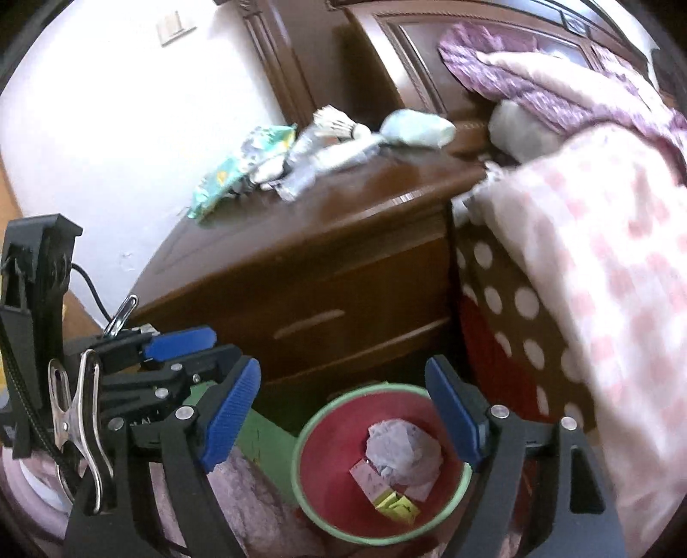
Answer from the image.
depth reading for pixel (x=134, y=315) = 22.8 cm
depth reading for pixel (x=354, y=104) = 45.3 cm
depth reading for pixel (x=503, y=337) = 24.0 cm
